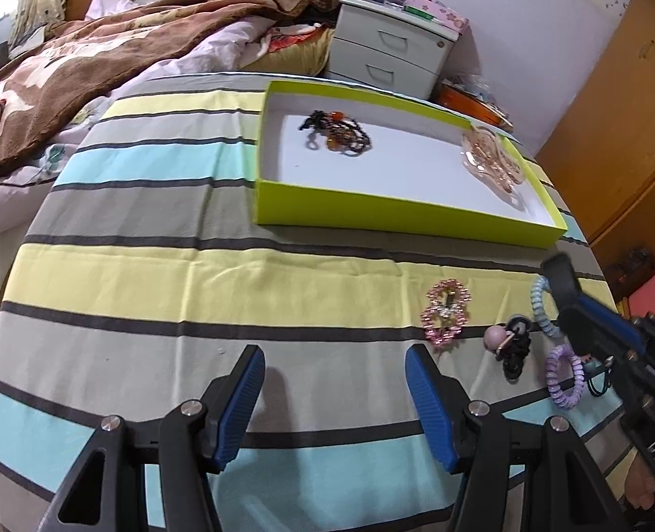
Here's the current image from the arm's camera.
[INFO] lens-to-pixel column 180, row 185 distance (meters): 0.178
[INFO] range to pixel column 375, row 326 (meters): 0.155
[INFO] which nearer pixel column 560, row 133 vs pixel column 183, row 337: pixel column 183, row 337
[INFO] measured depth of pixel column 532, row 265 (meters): 0.215
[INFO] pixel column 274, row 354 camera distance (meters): 0.135
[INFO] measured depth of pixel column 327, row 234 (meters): 0.181
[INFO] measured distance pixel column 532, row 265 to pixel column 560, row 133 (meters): 1.270
